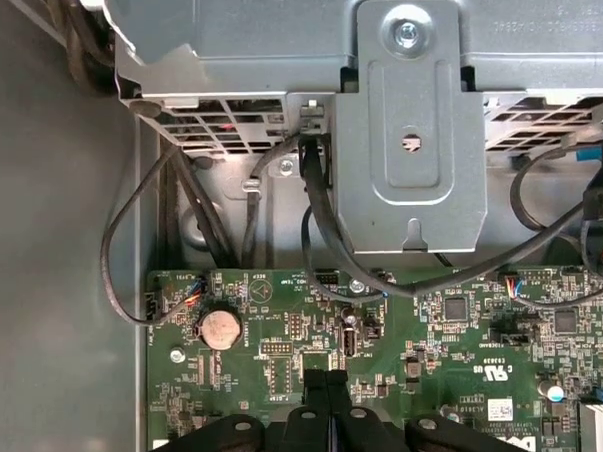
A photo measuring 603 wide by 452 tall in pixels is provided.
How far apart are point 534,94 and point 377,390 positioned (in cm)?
15.4

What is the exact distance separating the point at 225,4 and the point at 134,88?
42 millimetres

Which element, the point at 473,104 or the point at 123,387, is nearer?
the point at 473,104

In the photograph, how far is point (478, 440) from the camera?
0.09 meters

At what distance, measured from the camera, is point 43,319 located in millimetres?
130

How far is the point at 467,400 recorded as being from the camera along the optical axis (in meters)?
0.20

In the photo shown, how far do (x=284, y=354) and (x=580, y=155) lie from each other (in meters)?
0.18

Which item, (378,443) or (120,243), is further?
(120,243)

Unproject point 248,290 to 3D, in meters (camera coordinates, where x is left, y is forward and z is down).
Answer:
(0.028, 0.208, 0.034)

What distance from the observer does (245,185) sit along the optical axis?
0.729 ft

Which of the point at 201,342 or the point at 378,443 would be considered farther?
the point at 201,342

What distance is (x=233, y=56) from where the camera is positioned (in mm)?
131

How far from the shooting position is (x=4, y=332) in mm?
112

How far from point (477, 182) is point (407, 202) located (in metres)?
0.02

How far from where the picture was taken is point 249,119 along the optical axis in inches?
6.31

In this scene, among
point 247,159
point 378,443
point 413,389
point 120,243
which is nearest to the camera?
point 378,443

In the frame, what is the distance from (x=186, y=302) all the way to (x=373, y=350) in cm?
9.8

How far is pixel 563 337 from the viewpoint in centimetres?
20.6

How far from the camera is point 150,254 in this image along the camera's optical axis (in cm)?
21.3

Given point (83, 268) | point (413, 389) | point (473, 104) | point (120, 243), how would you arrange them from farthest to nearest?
1. point (413, 389)
2. point (120, 243)
3. point (83, 268)
4. point (473, 104)

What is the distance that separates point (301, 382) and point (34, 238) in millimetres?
140

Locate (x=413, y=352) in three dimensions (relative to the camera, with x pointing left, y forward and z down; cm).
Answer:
(-5.9, 20.6, 6.6)

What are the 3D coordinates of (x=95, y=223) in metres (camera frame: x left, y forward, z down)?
(0.085, 0.164, -0.001)
